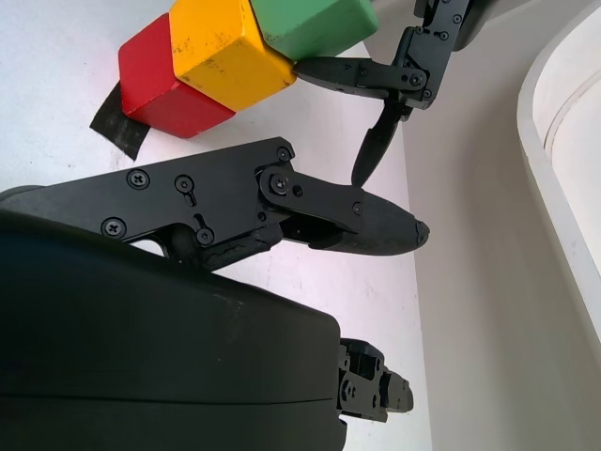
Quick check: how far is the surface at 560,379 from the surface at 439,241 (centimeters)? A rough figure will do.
Straight line: 37 cm.
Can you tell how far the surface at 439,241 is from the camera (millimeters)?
907 mm or so.
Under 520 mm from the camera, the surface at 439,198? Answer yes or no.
no
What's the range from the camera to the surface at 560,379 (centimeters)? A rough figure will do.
Somewhere near 63 cm.
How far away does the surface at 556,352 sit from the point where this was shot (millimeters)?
658 mm, roughly.
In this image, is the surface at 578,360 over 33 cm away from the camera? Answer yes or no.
yes
